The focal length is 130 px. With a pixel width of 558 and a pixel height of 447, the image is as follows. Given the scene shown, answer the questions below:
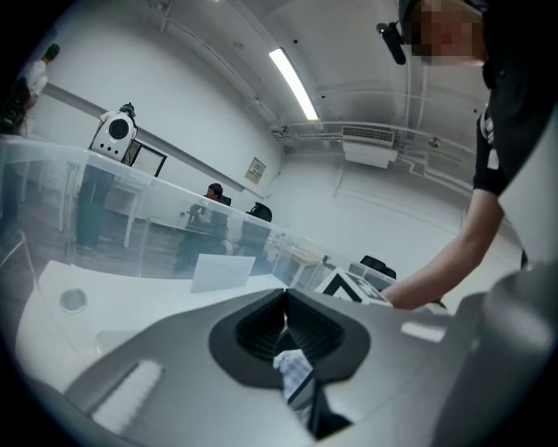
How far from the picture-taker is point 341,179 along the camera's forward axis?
2636 millimetres

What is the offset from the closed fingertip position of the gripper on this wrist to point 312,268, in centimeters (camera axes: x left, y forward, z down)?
(-10.3, 35.2, 12.0)

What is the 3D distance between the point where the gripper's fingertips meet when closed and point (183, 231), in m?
0.197

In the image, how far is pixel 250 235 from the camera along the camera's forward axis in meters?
0.316

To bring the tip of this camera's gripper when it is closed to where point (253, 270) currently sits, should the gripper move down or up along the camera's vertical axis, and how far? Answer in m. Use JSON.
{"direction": "down", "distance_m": 0.080}

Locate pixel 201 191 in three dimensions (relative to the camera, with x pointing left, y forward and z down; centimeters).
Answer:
(165.1, 241.6, -61.3)

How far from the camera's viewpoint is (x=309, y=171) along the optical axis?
3.069 metres

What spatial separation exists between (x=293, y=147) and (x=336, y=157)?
48.82 inches

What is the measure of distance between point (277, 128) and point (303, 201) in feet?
6.022

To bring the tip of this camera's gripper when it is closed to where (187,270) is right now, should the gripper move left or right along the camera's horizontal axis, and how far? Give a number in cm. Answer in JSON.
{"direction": "left", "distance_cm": 18.5}

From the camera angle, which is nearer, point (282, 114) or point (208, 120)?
point (208, 120)

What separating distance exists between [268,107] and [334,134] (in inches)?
57.52

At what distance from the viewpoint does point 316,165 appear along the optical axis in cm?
300.8

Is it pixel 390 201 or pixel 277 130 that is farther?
pixel 277 130

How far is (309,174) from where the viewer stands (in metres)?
3.067

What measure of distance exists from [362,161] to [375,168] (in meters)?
0.358

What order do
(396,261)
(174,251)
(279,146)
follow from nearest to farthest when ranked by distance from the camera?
(174,251) → (396,261) → (279,146)

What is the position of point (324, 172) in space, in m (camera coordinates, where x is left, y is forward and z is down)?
(-0.984, 2.867, -1.140)

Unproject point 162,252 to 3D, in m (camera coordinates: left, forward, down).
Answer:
(0.198, 0.170, 0.052)

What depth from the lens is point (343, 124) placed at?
2.132 metres

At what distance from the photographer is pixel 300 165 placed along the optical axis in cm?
325.0

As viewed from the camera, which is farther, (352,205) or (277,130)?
(277,130)

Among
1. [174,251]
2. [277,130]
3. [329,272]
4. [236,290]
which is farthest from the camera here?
[277,130]

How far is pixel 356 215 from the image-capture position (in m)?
2.343

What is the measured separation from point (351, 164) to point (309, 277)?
115.95 inches

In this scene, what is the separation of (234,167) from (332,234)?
2506mm

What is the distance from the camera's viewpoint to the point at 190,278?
0.213 m
